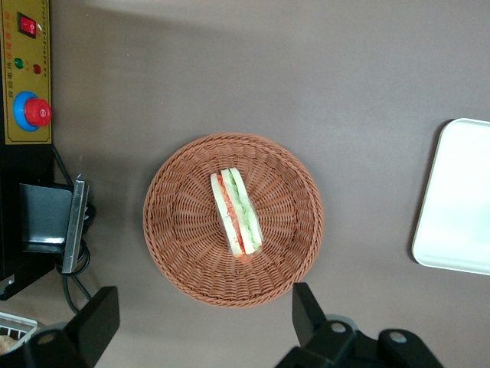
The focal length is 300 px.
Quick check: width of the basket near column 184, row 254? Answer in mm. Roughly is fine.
291

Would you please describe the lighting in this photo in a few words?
Soft and fairly even

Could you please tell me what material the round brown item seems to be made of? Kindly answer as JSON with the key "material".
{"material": "woven wicker"}

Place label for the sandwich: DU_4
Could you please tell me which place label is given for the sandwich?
DU_4

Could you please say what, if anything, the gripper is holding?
The gripper isn't holding anything.

